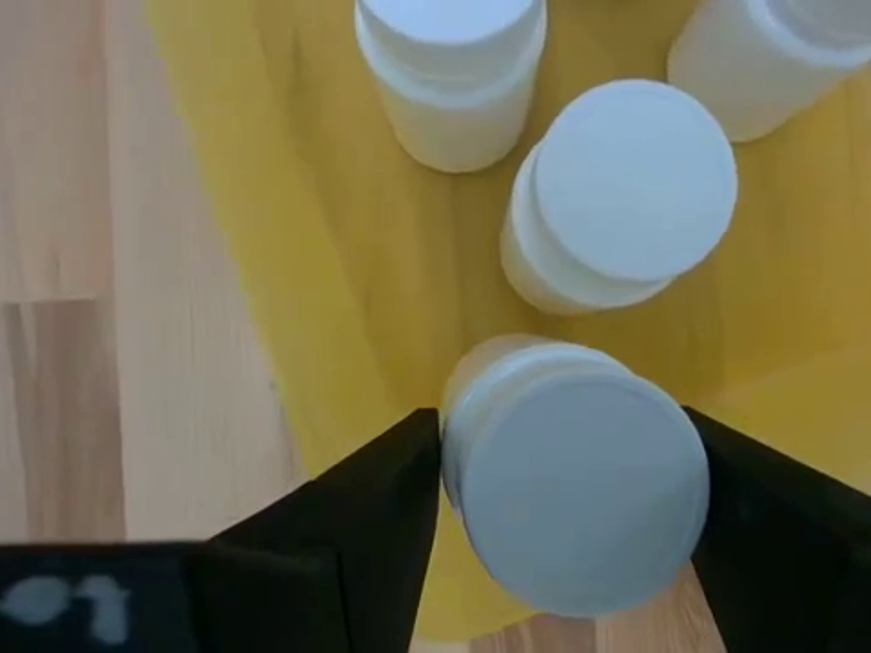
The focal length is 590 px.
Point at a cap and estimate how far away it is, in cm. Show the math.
Pixel: (636, 180)
Endpoints: (565, 109), (708, 253)
Size in pixels = sqrt((708 - 565)^2 + (253 - 109)^2) = 203 px
Physical size ≈ 3.5 cm
Distance = focal length * physical size / size in pixels = 590 * 3.5 / 203 = 10.2 cm
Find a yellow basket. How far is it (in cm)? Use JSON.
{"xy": [870, 329], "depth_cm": 17.9}
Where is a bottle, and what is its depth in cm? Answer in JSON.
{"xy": [761, 51], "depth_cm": 13.0}
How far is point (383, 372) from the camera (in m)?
0.17
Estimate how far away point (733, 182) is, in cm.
10.3
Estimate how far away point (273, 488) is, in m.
0.17
